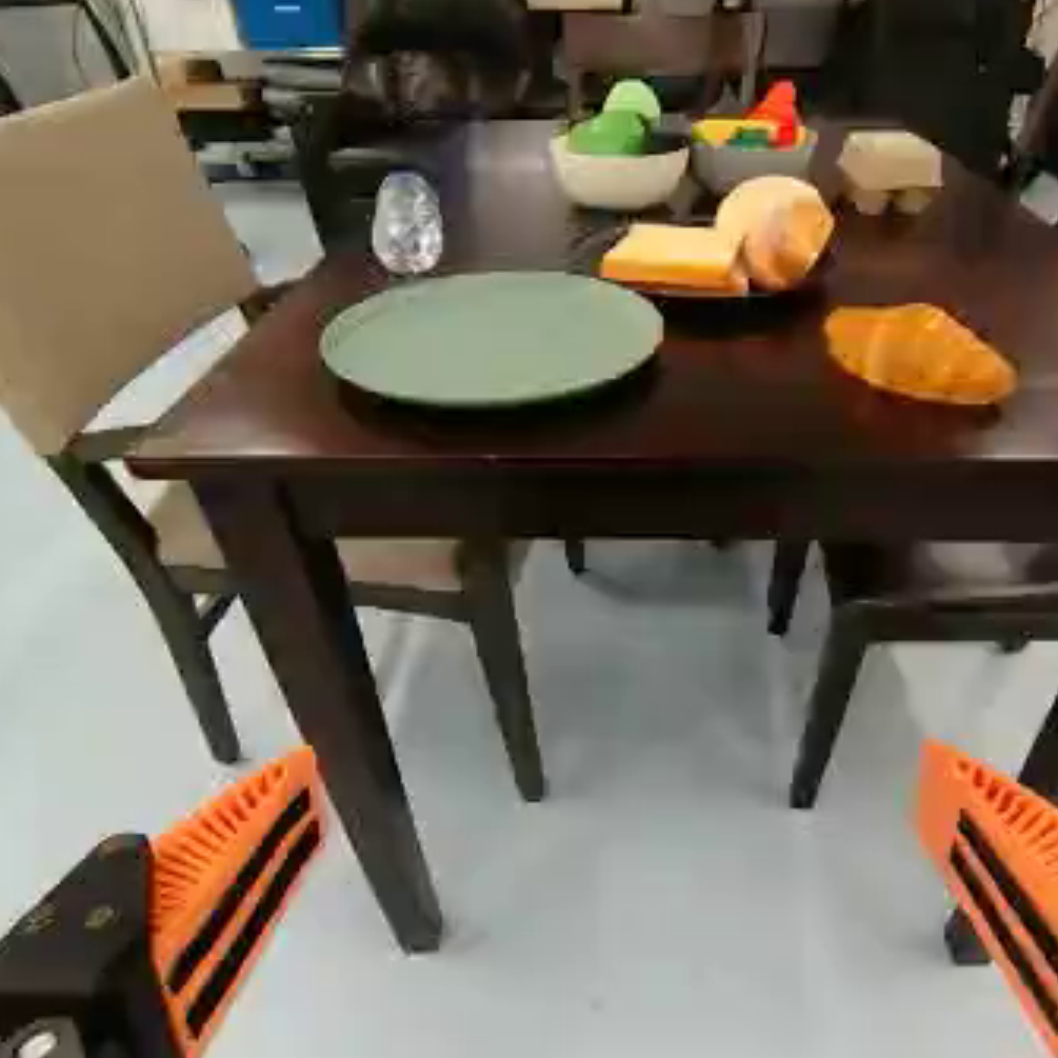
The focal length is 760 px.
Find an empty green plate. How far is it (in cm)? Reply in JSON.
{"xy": [491, 339], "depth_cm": 57.7}
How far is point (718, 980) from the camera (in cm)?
86.7
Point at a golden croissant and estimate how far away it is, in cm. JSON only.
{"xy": [917, 358], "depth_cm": 49.6}
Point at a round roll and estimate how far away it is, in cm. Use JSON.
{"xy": [775, 228], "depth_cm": 62.5}
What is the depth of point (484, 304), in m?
0.63
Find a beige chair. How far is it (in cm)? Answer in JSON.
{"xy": [55, 228], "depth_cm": 74.9}
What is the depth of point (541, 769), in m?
1.02
